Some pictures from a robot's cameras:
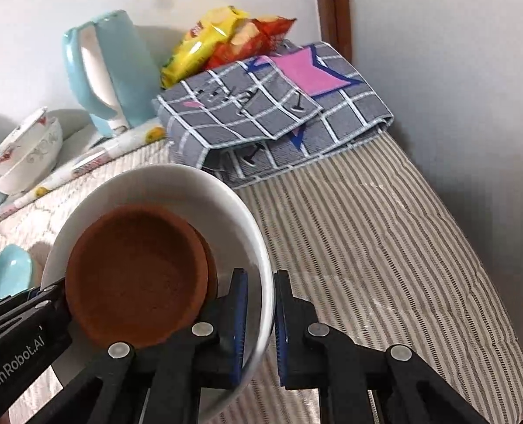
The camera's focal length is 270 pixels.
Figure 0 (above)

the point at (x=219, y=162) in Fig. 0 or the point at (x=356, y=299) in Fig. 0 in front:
point at (x=356, y=299) in Fig. 0
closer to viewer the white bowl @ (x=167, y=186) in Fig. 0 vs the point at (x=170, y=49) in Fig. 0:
white bowl @ (x=167, y=186) in Fig. 0
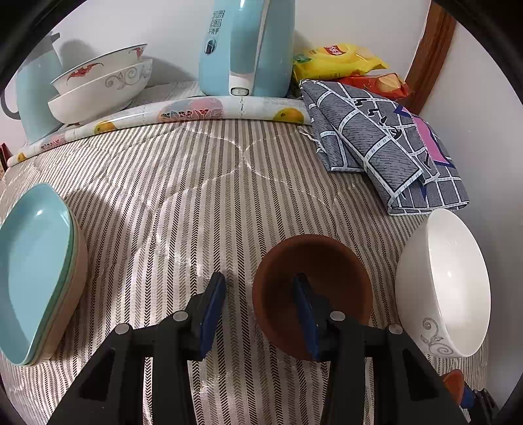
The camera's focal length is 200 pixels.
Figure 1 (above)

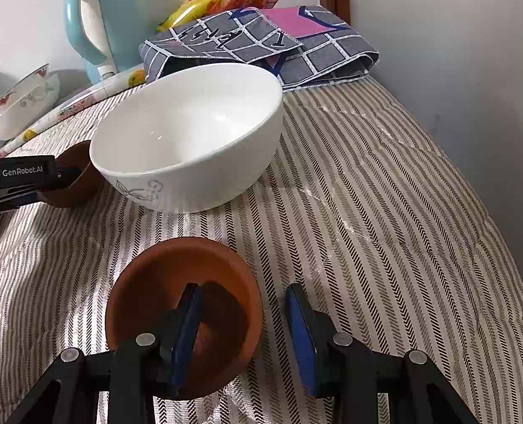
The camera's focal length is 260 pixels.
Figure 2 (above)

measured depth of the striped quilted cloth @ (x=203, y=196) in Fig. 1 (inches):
6
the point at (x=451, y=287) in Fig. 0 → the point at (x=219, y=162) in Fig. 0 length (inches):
11
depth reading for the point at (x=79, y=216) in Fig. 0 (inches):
5
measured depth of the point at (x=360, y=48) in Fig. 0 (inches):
18
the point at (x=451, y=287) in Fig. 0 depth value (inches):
8
